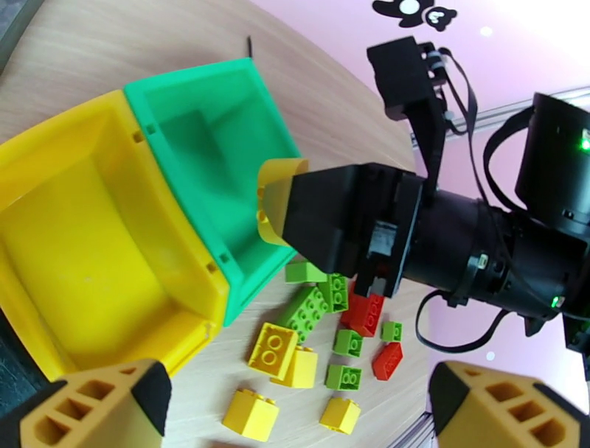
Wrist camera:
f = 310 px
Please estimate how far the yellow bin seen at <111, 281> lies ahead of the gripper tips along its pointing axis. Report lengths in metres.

Around 0.098m to go.

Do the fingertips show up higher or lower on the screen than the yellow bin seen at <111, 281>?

In the photo, the fingertips appear lower than the yellow bin seen at <111, 281>.

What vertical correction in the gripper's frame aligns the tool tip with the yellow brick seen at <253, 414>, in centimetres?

It's 16.2cm down in the gripper's frame.

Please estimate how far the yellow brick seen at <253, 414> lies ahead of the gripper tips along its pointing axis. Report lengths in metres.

Around 0.073m to go.

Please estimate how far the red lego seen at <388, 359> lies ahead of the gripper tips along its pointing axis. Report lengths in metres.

Around 0.227m to go.

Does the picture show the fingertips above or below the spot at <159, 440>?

In the picture, the fingertips are above the spot at <159, 440>.

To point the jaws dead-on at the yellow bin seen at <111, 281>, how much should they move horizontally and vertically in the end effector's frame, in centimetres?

Go 13.8cm left and 3.9cm down.

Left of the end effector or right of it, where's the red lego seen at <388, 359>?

Right, that's it.

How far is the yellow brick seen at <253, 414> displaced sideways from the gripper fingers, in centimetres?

About 4.0cm left.

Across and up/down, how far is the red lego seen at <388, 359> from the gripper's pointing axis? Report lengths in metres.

Move 0.135m right and 0.284m down.

